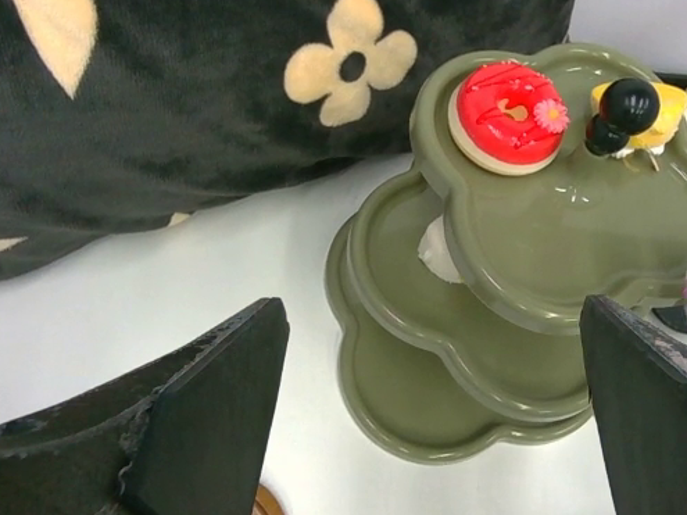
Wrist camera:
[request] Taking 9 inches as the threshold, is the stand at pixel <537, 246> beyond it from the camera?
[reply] Yep.
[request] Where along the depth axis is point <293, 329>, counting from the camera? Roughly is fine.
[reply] Point <293, 329> sits about 21 inches away.
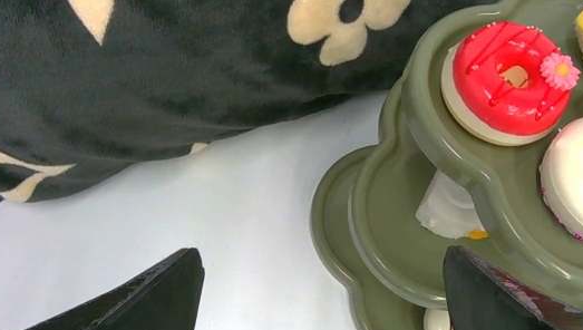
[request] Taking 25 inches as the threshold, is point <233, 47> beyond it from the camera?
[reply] Nope.
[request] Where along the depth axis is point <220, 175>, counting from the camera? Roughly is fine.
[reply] Point <220, 175> sits about 20 inches away.
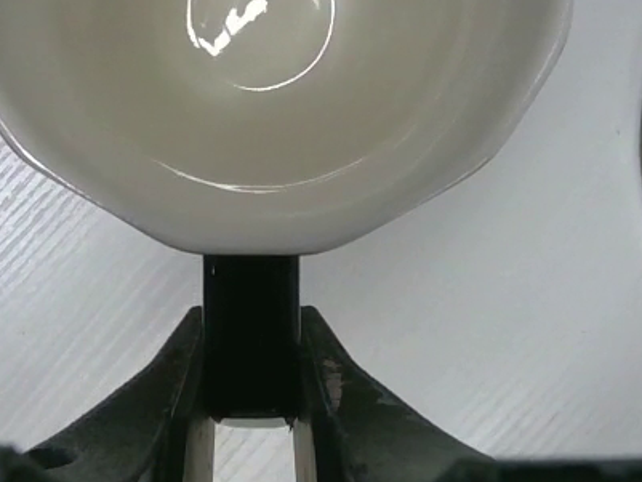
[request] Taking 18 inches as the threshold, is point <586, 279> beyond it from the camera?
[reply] Nope.
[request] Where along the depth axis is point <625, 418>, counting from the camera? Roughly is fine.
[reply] Point <625, 418> sits about 10 inches away.
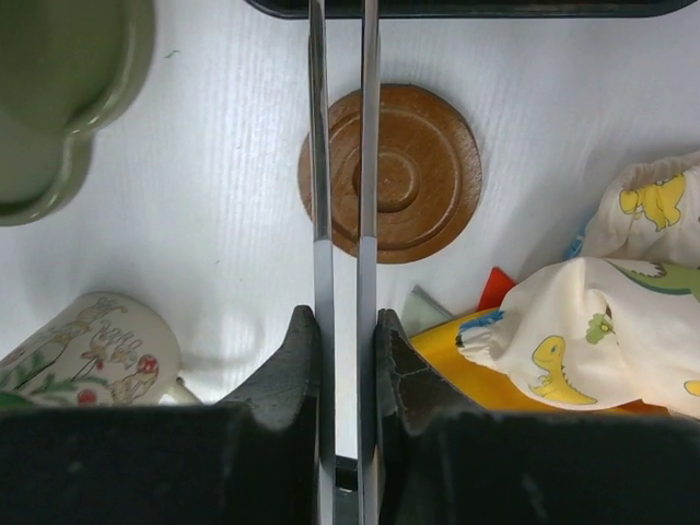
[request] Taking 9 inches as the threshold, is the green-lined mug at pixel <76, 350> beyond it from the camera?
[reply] Yep.
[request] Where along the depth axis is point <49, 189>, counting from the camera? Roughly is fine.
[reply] Point <49, 189> sits about 13 inches away.
